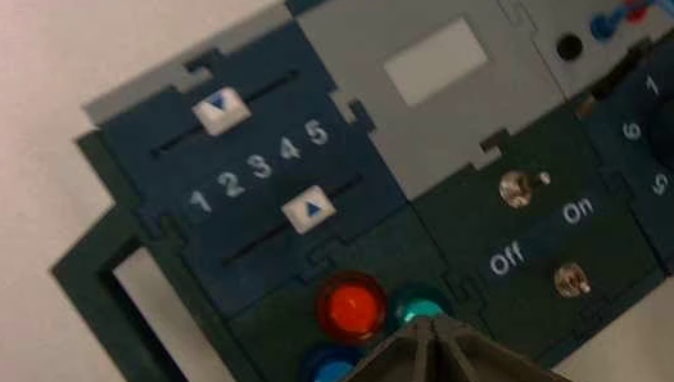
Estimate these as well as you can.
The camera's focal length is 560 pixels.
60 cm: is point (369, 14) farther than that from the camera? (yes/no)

No

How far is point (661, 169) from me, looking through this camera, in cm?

28.0 cm or so.

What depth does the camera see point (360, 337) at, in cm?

Maybe 24.8 cm.

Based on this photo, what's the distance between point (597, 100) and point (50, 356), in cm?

~33.0 cm

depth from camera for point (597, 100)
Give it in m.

That's 0.280 m.

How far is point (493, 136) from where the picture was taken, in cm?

It's roughly 27.1 cm from the lens.

